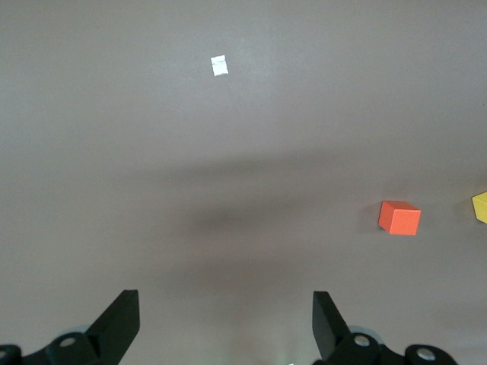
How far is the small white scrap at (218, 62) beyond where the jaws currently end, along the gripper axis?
The small white scrap at (218, 62) lies ahead of the gripper tips, along the gripper axis, by 351 mm.
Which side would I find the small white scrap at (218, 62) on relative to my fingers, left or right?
Relative to my fingers, the small white scrap at (218, 62) is on my left.
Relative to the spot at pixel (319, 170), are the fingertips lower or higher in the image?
The fingertips are lower in the image.
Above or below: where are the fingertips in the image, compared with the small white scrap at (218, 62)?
In the image, the fingertips are below the small white scrap at (218, 62).
